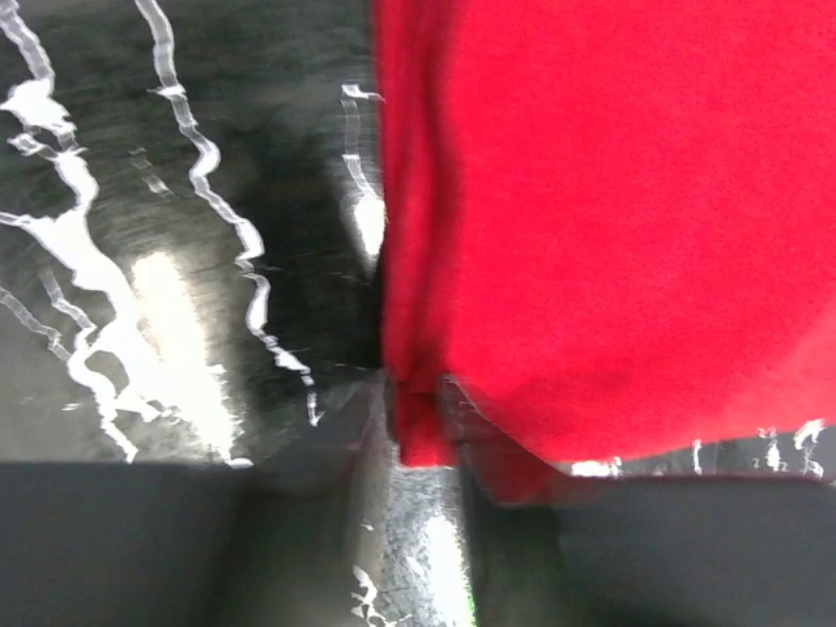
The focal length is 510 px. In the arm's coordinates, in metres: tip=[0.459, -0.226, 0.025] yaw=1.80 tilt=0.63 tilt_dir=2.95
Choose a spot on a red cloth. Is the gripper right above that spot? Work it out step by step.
Red cloth: pixel (627, 235)
Where the gripper would land: (410, 380)
Offset right in the image ≈ 0.061 m
Offset up in the image ≈ 0.043 m
Image right, in the arm's axes = (cos(yaw), sin(yaw)) = (cos(1.80), sin(1.80)) = (-0.227, 0.974)
Image up, in the arm's axes = (-sin(yaw), cos(yaw)) = (-0.974, -0.227)
Move = offset right * image right + offset up * image up = 0.061 * (-0.227, 0.974) + 0.043 * (-0.974, -0.227) = (-0.056, 0.050) m
New position = tip + move = (0.459, -0.226) + (-0.056, 0.050) = (0.403, -0.176) m
Length of the move = sqrt((-0.056)^2 + 0.050^2) = 0.075 m
Lined up (within 0.02 m)? 0.075 >= 0.02, so no
